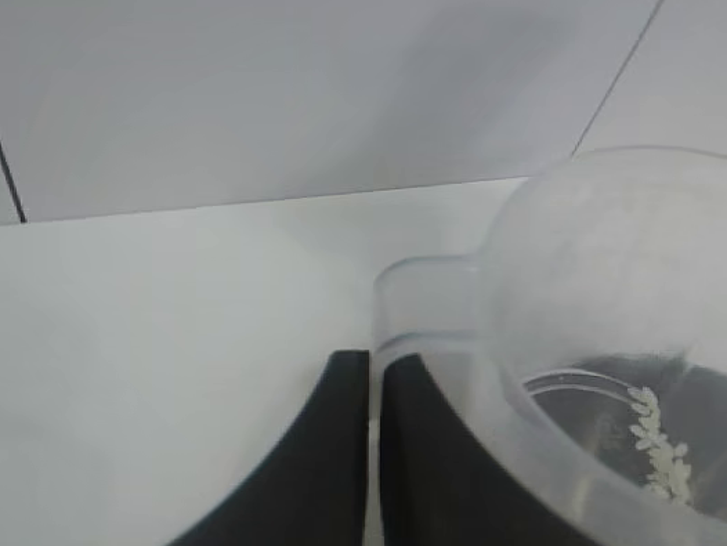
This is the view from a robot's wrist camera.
- estimated 3D distance, the spot at [542, 82] to the spot at [267, 208] (cm): 20.3
- sensor-to-spot at [18, 29] distance (cm): 33.1
- est. distance the spot at [83, 329] to the spot at [702, 96] (cm): 45.4
- lens-to-spot at [702, 96] distance (cm): 51.5
- farther target (the spot at [267, 208], the spot at [83, 329]): spot at [267, 208]
- estimated depth of the spot at [104, 221] (cm): 45.9
